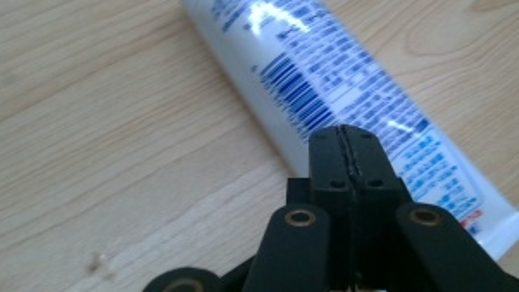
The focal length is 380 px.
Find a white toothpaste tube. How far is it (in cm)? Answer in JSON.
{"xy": [311, 80], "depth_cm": 11.7}
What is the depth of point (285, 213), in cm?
7.3
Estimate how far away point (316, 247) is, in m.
0.064
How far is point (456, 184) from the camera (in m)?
0.113
